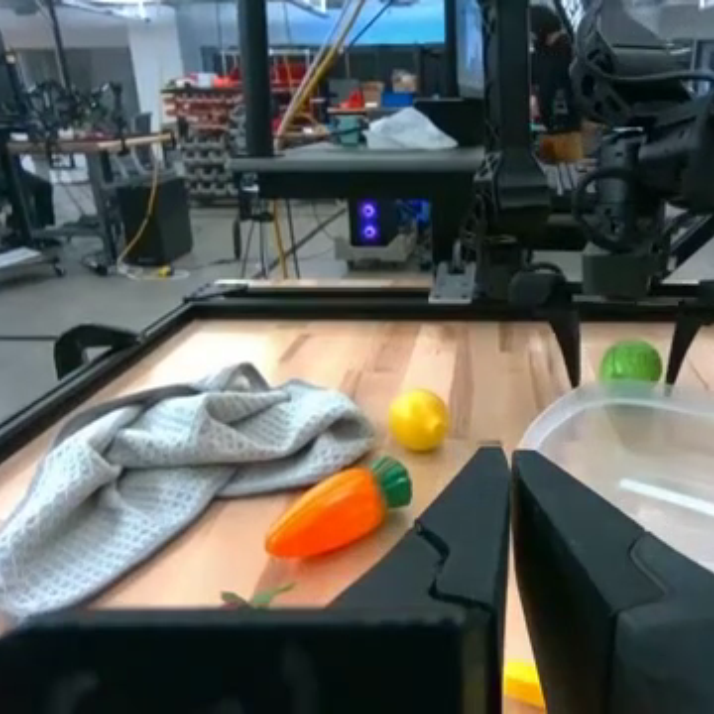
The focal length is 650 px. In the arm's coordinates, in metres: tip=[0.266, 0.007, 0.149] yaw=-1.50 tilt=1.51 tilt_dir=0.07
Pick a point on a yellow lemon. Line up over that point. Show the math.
Yellow lemon: at (417, 419)
Spot straight below the gripper: below the picture
Gap right in the picture ≈ -0.037 m
Gap up in the picture ≈ 0.309 m
Picture right, in the arm's axes = (cos(yaw), sin(yaw)) = (cos(-1.50), sin(-1.50)) = (0.071, -0.997)
Picture up, in the arm's axes = (-sin(yaw), cos(yaw)) = (0.997, 0.071)
Move = gap right * picture right + gap up * picture up = -0.037 * (0.071, -0.997) + 0.309 * (0.997, 0.071) = (0.305, 0.059) m
New position = tip + move = (0.266, 0.007) + (0.305, 0.059) = (0.571, 0.066) m
Length of the move = sqrt(0.305^2 + 0.059^2) = 0.311 m
Already lined up (within 0.02 m)? 0.311 >= 0.02, so no
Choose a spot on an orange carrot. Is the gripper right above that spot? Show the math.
Orange carrot: at (334, 510)
Spot straight below the gripper: below the picture
Gap right in the picture ≈ -0.078 m
Gap up in the picture ≈ 0.204 m
Picture right, in the arm's axes = (cos(yaw), sin(yaw)) = (cos(-1.50), sin(-1.50)) = (0.071, -0.997)
Picture up, in the arm's axes = (-sin(yaw), cos(yaw)) = (0.997, 0.071)
Move = gap right * picture right + gap up * picture up = -0.078 * (0.071, -0.997) + 0.204 * (0.997, 0.071) = (0.198, 0.092) m
New position = tip + move = (0.266, 0.007) + (0.198, 0.092) = (0.464, 0.099) m
Length of the move = sqrt(0.198^2 + 0.092^2) = 0.218 m
Lined up (within 0.02 m)? 0.218 >= 0.02, so no
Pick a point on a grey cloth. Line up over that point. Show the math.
Grey cloth: at (159, 471)
Spot straight below the gripper: below the picture
Gap right in the picture ≈ -0.207 m
Gap up in the picture ≈ 0.269 m
Picture right, in the arm's axes = (cos(yaw), sin(yaw)) = (cos(-1.50), sin(-1.50)) = (0.071, -0.997)
Picture up, in the arm's axes = (-sin(yaw), cos(yaw)) = (0.997, 0.071)
Move = gap right * picture right + gap up * picture up = -0.207 * (0.071, -0.997) + 0.269 * (0.997, 0.071) = (0.253, 0.225) m
New position = tip + move = (0.266, 0.007) + (0.253, 0.225) = (0.519, 0.232) m
Length of the move = sqrt(0.253^2 + 0.225^2) = 0.339 m
Already lined up (within 0.02 m)? 0.339 >= 0.02, so no
